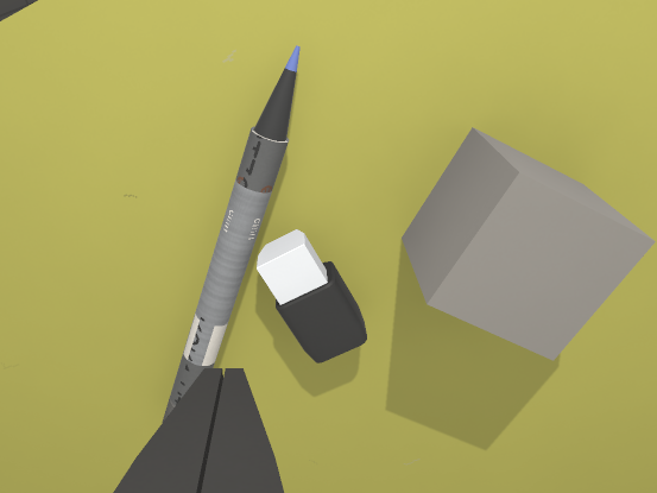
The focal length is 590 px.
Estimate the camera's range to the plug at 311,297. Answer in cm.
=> around 18.0 cm
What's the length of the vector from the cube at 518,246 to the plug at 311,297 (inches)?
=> around 2.4 in
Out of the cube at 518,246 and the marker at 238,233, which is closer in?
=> the cube
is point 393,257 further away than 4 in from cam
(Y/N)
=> Y
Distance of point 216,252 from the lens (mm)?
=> around 180 mm
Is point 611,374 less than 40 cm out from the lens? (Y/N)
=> Y
